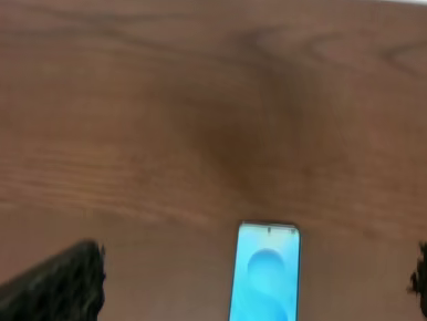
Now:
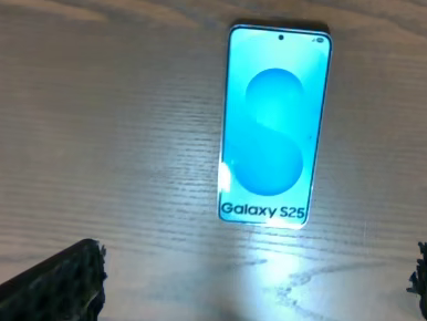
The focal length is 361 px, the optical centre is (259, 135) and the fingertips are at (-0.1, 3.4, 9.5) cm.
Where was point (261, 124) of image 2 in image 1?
[257, 290]
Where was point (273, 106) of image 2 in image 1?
[265, 276]
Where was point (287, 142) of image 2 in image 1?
[275, 303]
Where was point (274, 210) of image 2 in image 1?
out of view
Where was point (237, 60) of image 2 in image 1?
[242, 245]
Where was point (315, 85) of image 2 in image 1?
[293, 262]
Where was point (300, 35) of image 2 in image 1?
[281, 228]
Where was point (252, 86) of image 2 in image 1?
[251, 263]
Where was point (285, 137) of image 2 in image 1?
[274, 300]
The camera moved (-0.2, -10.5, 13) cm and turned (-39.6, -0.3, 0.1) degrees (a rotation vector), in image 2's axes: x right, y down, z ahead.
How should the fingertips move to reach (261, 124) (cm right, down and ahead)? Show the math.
In image 1: (257, 290)
Lens distortion: small
Without the rotation = (257, 290) rotated by (39.6, 0.3, -0.1) degrees = (259, 29)
Shift in y = 29 − 124 = -95 px
Pixels from centre = 29 − 135 = -106 px
Depth = (focal length × move down − pixels from centre × move ahead) ÷ shift = (361 × (-10.5) − (-106) × 13) ÷ (-95) = (-3790.5 − (-1378)) ÷ (-95) = -2412.5 ÷ (-95) = 25.4 cm
Right of the camera = (x − centre x) × depth ÷ focal length = (261 − 259) × 25.4 ÷ 361 = 0.1 cm
Down from the camera = (y − centre y) × depth ÷ focal length = (124 − 135) × 25.4 ÷ 361 = -0.8 cm
Offset = (right, down, depth) − fingertips = (0.1, -0.8, 25.4) − (-0.1, 3.4, 9.5) = (0.2, -4.2, 15.9) cm
Is that point where the fingertips would close? no
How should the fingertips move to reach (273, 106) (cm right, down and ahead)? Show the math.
In image 1: (265, 276)
Lens distortion: small
Without the rotation = (265, 276) rotated by (39.6, 0.3, -0.1) degrees = (267, 16)
Shift in y = 16 − 106 = -90 px
Pixels from centre = 16 − 135 = -119 px
Depth = (focal length × move down − pixels from centre × move ahead) ÷ shift = (361 × (-10.5) − (-119) × 13) ÷ (-90) = (-3790.5 − (-1547)) ÷ (-90) = -2243.5 ÷ (-90) = 24.9 cm
Right of the camera = (x − centre x) × depth ÷ focal length = (273 − 259) × 24.9 ÷ 361 = 1.0 cm
Down from the camera = (y − centre y) × depth ÷ focal length = (106 − 135) × 24.9 ÷ 361 = -2.0 cm
Offset = (right, down, depth) − fingertips = (1.0, -2.0, 24.9) − (-0.1, 3.4, 9.5) = (1.1, -5.4, 15.4) cm
Is that point where the fingertips would close? no
